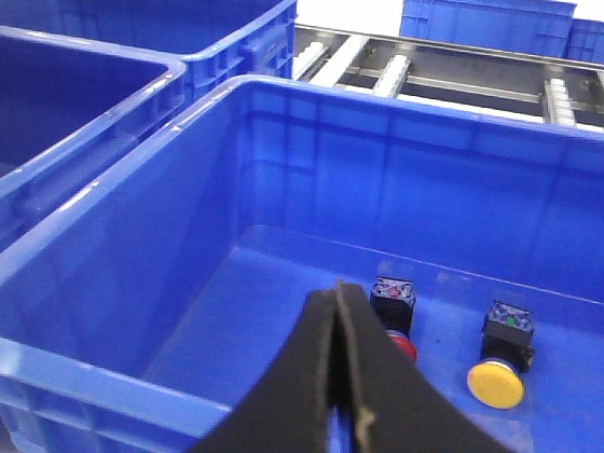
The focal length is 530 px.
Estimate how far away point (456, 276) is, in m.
0.479
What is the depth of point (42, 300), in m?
0.266
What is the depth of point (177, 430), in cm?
19.8
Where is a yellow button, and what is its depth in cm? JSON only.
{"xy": [495, 383], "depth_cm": 36.7}
